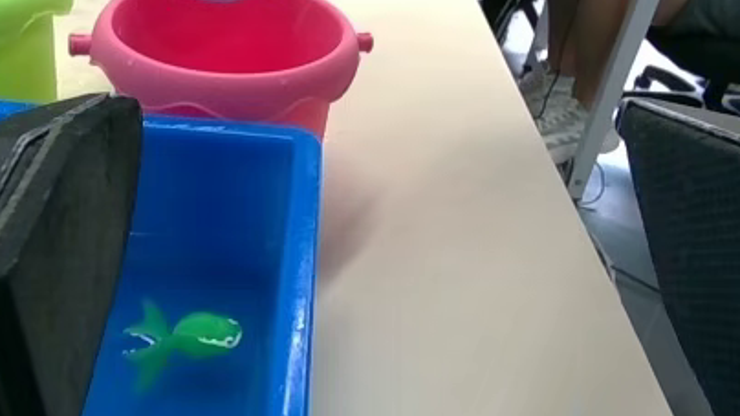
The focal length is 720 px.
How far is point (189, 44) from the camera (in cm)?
35.6
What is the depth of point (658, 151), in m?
0.089
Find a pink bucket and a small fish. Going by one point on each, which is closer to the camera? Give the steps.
Pink bucket: pixel (272, 55), depth ≈ 35.7 cm
Small fish: pixel (202, 336), depth ≈ 25.3 cm
Compare the depths: 25.3 < 35.7
Answer: small fish
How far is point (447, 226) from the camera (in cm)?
36.2
